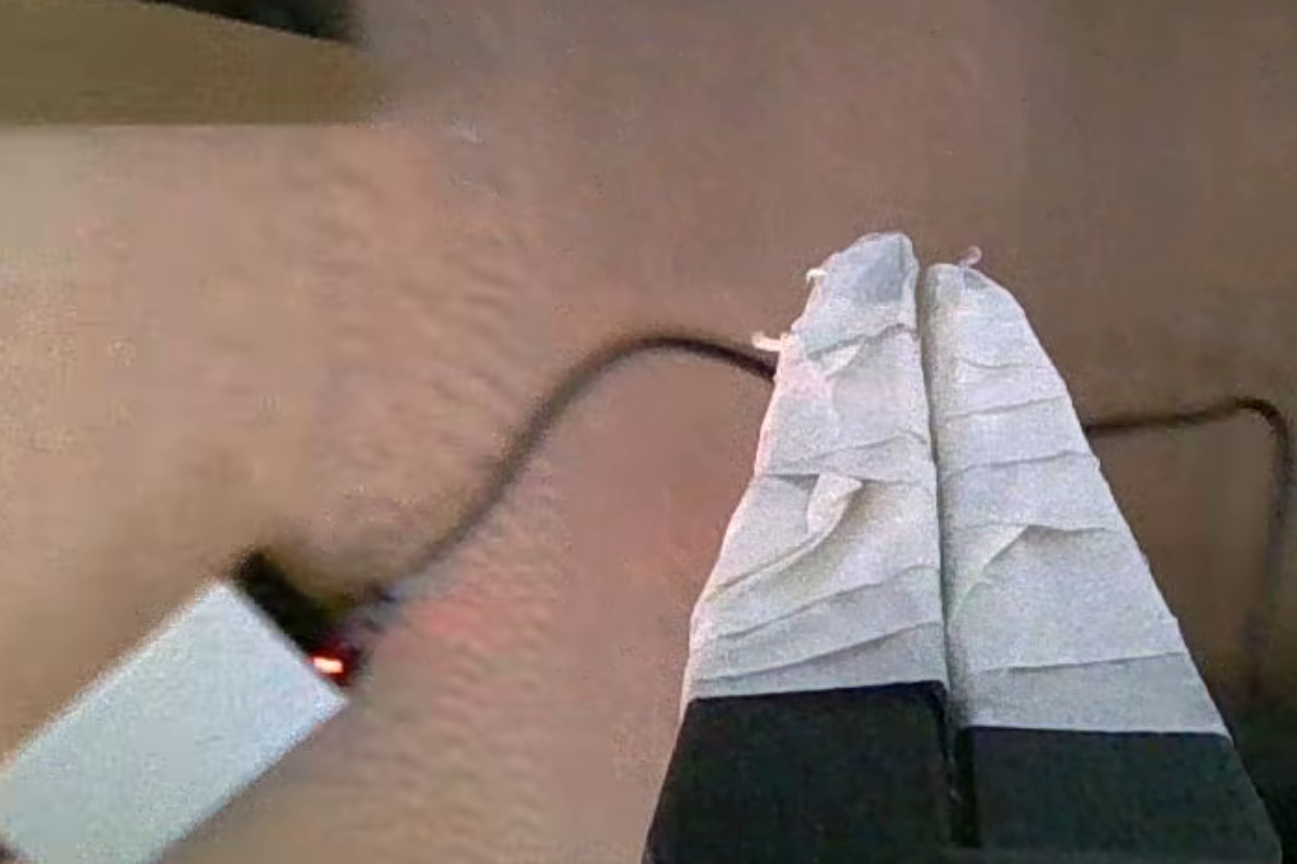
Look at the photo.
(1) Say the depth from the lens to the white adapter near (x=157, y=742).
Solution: Maybe 713 mm.
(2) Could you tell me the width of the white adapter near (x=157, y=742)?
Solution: Something like 105 mm.
